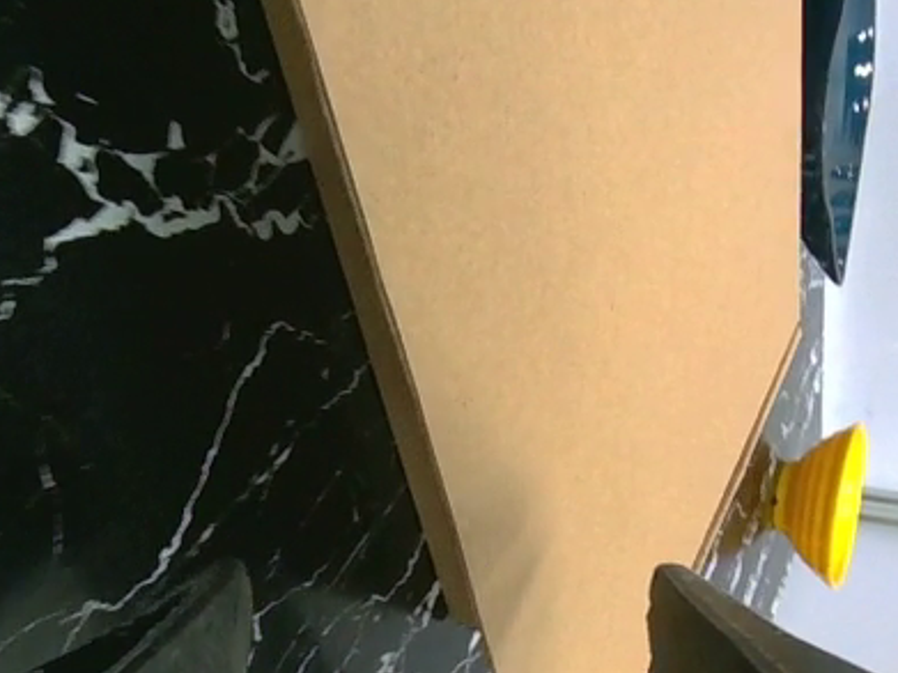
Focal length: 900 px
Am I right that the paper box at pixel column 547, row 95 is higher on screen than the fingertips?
Yes.

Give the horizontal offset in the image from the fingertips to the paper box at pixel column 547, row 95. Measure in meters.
Roughly 0.017 m right for the paper box at pixel column 547, row 95.

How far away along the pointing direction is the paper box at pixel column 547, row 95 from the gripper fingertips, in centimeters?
Something like 5.7 cm.

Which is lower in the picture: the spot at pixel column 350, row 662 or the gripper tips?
The spot at pixel column 350, row 662 is lower in the picture.

